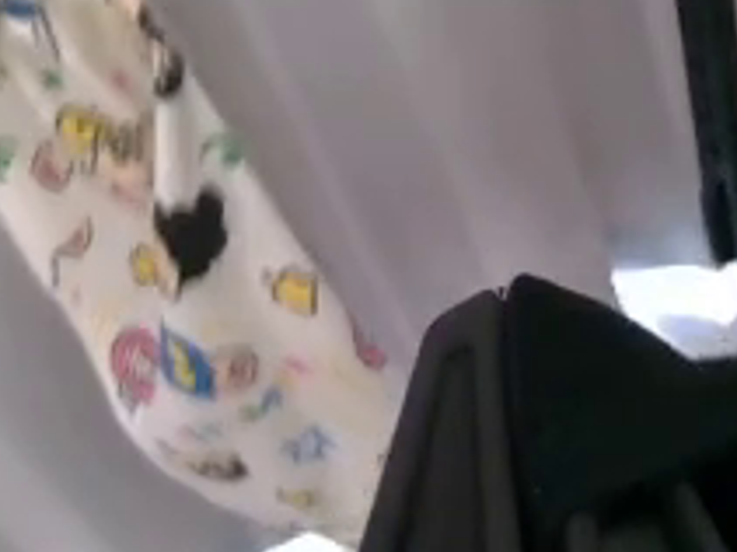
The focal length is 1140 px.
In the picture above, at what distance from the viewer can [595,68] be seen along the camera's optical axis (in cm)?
138.9

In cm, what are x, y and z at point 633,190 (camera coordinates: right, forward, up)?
(35.2, 150.1, 10.9)

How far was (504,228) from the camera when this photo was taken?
1.42m

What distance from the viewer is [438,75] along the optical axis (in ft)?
4.20

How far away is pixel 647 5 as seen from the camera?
1377 millimetres

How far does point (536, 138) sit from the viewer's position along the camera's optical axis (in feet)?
4.56

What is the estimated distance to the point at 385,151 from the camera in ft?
4.24

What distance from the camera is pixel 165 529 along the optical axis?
1.32m

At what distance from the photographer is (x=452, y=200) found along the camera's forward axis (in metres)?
1.37

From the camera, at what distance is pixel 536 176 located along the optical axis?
1.42 metres
